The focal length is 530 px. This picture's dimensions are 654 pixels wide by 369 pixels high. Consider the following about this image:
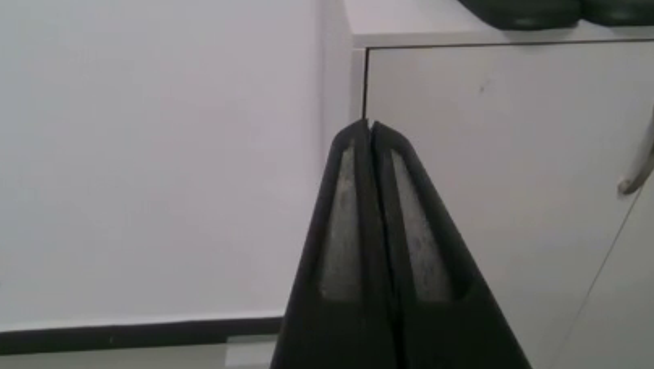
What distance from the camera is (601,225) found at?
17.99 inches

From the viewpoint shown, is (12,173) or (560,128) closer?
(560,128)

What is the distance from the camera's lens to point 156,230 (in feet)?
2.55

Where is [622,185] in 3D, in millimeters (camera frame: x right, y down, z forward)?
(236, 1, 422)

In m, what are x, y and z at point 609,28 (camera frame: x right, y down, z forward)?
(0.180, -0.100, 0.330)

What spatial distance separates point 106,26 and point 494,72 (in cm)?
44.5

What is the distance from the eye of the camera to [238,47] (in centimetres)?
60.8

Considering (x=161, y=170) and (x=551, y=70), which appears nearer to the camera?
(x=551, y=70)

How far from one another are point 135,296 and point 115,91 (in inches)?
15.28

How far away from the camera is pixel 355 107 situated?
1.108 feet

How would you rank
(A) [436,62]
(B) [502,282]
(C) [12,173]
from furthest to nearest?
(C) [12,173]
(B) [502,282]
(A) [436,62]

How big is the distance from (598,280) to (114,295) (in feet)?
2.33

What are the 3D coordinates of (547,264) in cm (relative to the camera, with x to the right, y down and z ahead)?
(20.2, 7.3, 48.6)

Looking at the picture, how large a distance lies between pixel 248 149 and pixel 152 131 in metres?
0.12

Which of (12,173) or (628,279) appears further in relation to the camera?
(12,173)

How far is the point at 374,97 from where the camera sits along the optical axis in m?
0.34

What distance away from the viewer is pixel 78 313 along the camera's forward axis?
88.5 cm

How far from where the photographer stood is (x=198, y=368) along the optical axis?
0.92m

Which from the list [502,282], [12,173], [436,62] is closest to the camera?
[436,62]

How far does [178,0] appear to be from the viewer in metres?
0.57

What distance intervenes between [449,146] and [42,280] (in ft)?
2.37

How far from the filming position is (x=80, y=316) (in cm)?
88.9

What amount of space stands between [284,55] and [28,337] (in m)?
0.68
